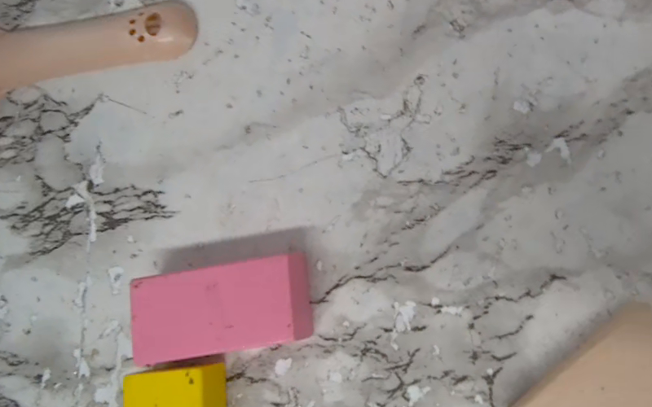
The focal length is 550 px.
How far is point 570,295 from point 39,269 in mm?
209

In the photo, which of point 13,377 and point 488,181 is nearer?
point 488,181

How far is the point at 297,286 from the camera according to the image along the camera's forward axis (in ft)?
0.670

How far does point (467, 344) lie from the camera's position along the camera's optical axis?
18.8cm

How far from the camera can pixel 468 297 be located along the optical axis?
19.0 centimetres

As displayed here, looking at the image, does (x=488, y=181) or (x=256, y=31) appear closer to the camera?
(x=488, y=181)

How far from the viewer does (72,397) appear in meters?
0.244

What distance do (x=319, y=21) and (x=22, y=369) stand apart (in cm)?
17.2

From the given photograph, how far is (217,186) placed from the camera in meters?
0.232

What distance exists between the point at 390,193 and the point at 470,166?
0.102 ft

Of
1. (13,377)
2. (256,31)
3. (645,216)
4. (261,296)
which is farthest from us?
(13,377)

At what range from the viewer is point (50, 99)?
0.868 feet

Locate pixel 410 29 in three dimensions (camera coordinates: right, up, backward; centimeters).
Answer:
(3.4, 6.3, -21.0)

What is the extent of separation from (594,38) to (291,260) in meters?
0.133

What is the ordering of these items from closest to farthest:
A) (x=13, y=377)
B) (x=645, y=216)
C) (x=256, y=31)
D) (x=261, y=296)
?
(x=645, y=216) < (x=261, y=296) < (x=256, y=31) < (x=13, y=377)

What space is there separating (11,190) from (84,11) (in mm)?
75

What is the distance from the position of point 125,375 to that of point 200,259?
1.73 inches

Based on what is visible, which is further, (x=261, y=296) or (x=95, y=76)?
(x=95, y=76)

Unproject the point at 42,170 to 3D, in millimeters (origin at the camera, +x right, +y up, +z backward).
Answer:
(-109, 13, -262)

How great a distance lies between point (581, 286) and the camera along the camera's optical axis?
0.577ft

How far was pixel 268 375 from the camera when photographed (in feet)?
0.704

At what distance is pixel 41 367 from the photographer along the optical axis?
251mm

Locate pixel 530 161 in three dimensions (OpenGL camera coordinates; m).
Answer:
(0.074, 0.014, -0.187)
